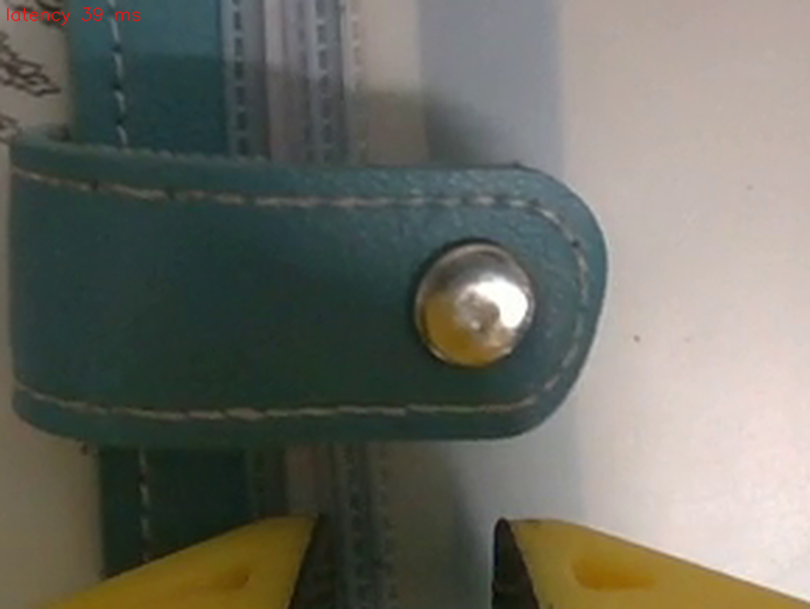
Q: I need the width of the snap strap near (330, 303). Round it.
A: ~2 cm.
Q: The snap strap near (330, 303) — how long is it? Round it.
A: ~4 cm.
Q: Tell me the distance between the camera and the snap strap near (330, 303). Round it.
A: ~8 cm.
